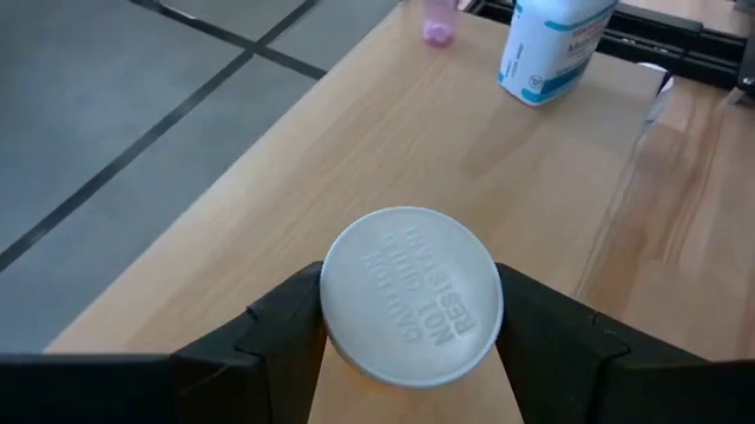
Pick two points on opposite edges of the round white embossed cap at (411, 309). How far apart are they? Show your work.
True size: about 4.4 cm
Edges: (411, 206), (411, 386)
Size in the image = 386 - 206 = 180 px
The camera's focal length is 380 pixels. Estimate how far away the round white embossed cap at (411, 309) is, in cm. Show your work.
Depth = focal length * true size / size in the image = 380 * 4.4 / 180 = 9.3 cm
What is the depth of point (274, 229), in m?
0.199
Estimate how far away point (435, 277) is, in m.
0.092
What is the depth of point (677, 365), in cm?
5.0
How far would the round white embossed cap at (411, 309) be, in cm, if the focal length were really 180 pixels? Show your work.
Depth = focal length * true size / size in the image = 180 * 4.4 / 180 = 4.4 cm
